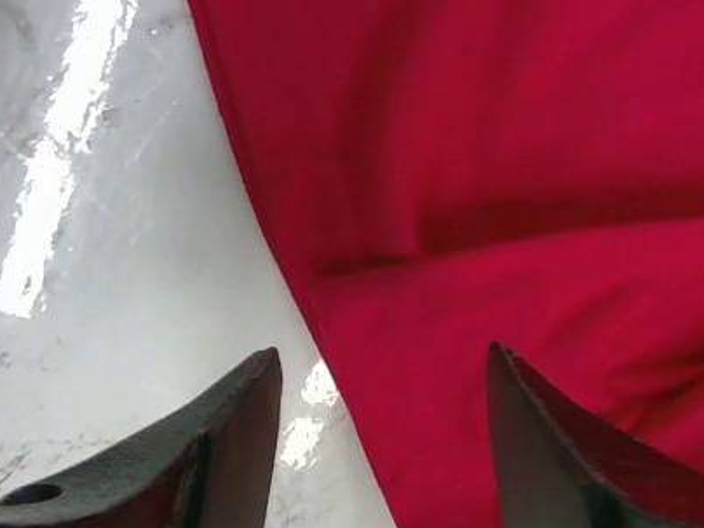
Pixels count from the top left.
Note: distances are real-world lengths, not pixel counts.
Kindly provide the distance between pixel 643,175 and pixel 152,269.
~12.9 cm.
How far away does pixel 410,312 sit from the point where this was shot?
~18.0 cm.
Pick the nearer of pixel 476,368 and pixel 56,497.
Pixel 56,497.
I want to know how far pixel 643,175 is from the camera.
~17.9 cm.
Pixel 169,495 is how far from the camera?
~7.6 cm.
